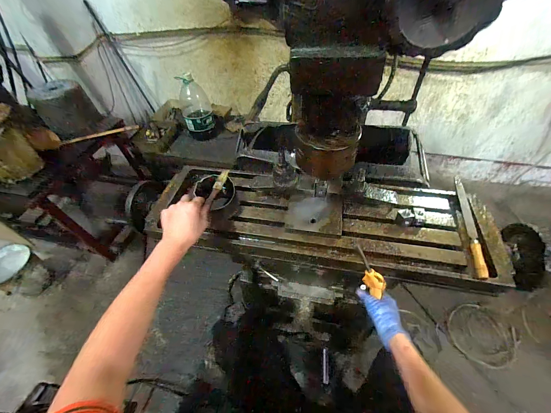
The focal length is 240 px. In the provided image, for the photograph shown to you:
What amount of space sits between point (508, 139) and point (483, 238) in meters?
1.501

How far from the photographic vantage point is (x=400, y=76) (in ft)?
4.643

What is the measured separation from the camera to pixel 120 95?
185.6 cm

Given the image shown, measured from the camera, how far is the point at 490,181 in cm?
172.8

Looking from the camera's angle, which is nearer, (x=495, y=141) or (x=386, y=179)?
(x=386, y=179)

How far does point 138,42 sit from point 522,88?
7.530ft

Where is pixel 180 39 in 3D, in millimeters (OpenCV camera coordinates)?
(-626, -1102, 1593)

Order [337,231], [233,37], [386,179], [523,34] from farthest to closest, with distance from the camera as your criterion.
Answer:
1. [233,37]
2. [523,34]
3. [386,179]
4. [337,231]

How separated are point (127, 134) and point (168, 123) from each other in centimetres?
26.6

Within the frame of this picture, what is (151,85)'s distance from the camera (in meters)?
1.794

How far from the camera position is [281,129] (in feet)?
2.602

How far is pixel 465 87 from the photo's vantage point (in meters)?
1.359

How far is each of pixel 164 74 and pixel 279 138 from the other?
4.692 ft

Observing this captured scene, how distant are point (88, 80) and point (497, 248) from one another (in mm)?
2304

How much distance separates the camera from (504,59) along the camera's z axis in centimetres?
122.4

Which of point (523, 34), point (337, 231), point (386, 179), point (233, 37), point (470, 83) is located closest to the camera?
point (337, 231)

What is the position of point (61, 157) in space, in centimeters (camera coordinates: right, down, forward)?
(-106.4, -24.2, 120.4)

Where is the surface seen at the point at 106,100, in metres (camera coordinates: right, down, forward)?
(-1.253, -0.781, 1.788)

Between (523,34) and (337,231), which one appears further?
(523,34)

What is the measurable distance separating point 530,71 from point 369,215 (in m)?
1.424

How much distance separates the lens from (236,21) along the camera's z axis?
1.475 metres

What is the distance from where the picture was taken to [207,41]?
1.567 metres

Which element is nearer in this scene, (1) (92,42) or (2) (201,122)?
(2) (201,122)
